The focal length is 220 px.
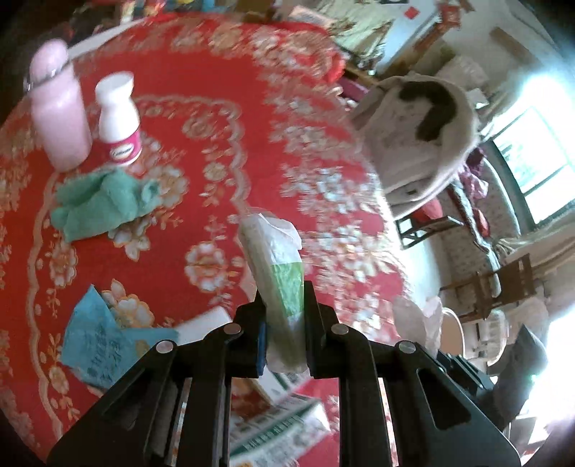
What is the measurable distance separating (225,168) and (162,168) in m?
0.082

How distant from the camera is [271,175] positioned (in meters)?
0.294

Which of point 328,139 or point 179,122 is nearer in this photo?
point 179,122

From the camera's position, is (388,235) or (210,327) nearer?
(210,327)

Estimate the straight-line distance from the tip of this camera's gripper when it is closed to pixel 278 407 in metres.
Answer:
0.119

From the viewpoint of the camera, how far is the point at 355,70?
2.091 metres

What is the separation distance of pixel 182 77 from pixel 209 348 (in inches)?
17.87

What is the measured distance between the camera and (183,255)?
20.8 cm

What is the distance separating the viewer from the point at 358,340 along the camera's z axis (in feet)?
0.231

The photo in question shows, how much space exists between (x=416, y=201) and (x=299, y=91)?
0.591m

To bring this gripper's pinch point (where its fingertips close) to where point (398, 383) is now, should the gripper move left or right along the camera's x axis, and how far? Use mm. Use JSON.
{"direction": "right", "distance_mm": 38}

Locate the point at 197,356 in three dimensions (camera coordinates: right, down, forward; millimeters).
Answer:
(-31, 44, 67)

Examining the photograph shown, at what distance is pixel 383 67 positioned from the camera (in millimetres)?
2164

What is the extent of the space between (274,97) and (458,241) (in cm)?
231.3

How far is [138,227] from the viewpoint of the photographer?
7.75 inches

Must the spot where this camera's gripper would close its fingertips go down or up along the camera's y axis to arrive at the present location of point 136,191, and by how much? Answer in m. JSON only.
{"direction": "up", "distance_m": 0.076}

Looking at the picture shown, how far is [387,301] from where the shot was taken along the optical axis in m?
0.293

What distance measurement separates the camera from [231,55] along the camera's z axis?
1.336ft

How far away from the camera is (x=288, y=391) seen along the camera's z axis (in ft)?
0.553

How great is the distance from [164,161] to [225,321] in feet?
0.665

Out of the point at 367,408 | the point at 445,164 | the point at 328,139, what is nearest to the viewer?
the point at 367,408

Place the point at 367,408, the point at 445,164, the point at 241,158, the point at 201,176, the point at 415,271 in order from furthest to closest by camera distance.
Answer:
the point at 415,271 > the point at 445,164 > the point at 241,158 > the point at 201,176 > the point at 367,408

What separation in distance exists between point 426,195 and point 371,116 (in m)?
0.467

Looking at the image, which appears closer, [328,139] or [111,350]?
[111,350]

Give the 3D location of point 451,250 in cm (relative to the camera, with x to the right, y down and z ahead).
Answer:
(175.9, 16.1, 184.1)

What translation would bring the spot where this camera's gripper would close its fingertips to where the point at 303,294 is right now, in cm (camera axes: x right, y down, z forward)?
(0.9, -0.7, -2.8)

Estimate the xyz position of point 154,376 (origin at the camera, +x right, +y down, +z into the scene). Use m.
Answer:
(-0.040, 0.044, 0.050)
